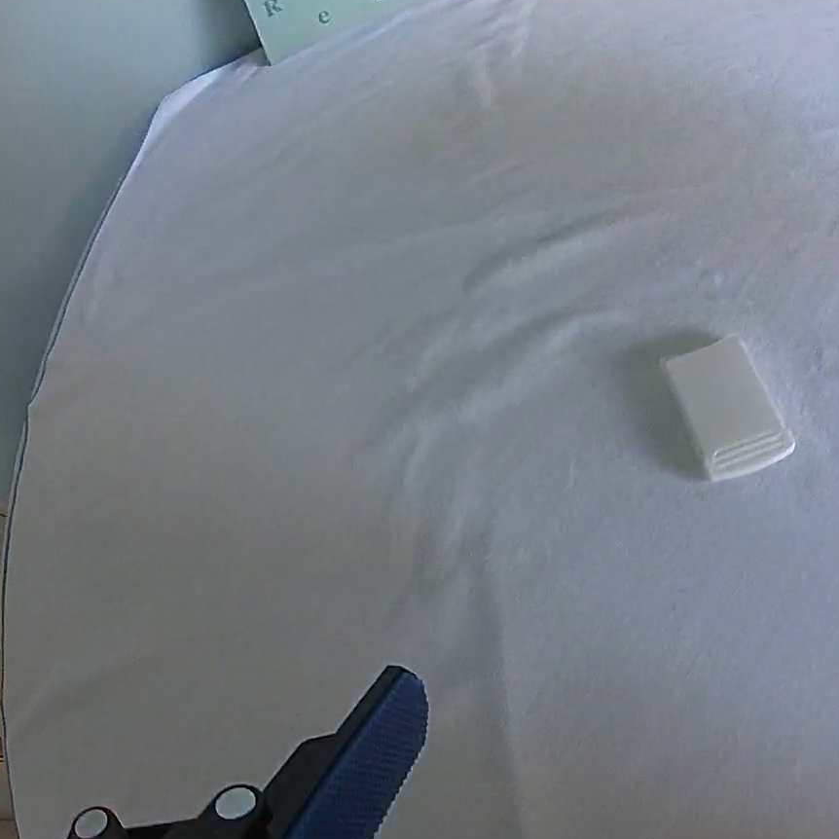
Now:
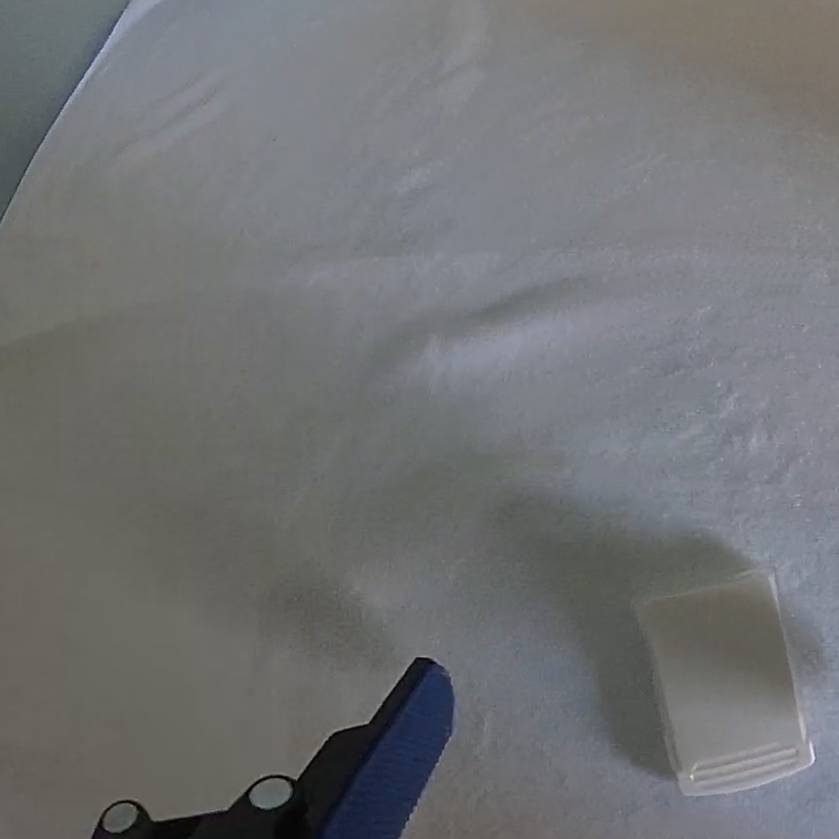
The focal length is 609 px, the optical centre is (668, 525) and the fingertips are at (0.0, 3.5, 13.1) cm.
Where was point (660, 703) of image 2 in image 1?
[685, 418]
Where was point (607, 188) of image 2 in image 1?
[607, 164]
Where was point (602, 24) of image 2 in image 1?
[582, 69]
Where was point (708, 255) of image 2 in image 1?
[675, 189]
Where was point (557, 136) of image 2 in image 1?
[567, 141]
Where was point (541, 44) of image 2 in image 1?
[541, 88]
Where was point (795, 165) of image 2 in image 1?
[721, 133]
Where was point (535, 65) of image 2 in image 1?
[541, 101]
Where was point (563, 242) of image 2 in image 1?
[585, 197]
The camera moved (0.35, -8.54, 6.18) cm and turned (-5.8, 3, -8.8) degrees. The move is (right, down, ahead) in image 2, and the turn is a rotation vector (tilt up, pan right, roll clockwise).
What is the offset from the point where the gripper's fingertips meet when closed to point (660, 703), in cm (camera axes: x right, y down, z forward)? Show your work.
Match in image 1: (685, 418)
Lens distortion: small
Without the rotation = (685, 418) rotated by (5.8, -3, 8.8) degrees = (675, 355)
Parallax in y = 355 − 703 = -348 px
Pixels from centre = 355 − 525 = -170 px
Depth = (focal length × move down − pixels from centre × move ahead) ÷ parallax = (609 × (-8.54) − (-170) × 6.18) ÷ (-348) = (-5200.86 − (-1050.6)) ÷ (-348) = -4150.26 ÷ (-348) = 11.9 cm
Right of the camera = (x − centre x) × depth ÷ focal length = (660 − 668) × 11.9 ÷ 609 = -0.2 cm
Down from the camera = (y − centre y) × depth ÷ focal length = (703 − 525) × 11.9 ÷ 609 = 3.5 cm
From the fingertips = (right, down, depth) − fingertips = (-0.2, 3.5, 11.9) − (0.0, 3.5, 13.1) = (-0.2, 0.0, -1.2) cm
Between the fingers? yes
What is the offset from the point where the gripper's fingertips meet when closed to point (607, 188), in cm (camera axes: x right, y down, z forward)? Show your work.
Match in image 1: (607, 164)
Lens distortion: too large to triangulate
Estimated depth ≈ 13.9 cm
Right of the camera ≈ -1.6 cm
Down from the camera ≈ -8.7 cm
From the fingertips = (right, down, depth) − fingertips = (-1.6, -8.7, 13.9) − (0.0, 3.5, 13.1) = (-1.6, -12.2, 0.8) cm
Between the fingers? no
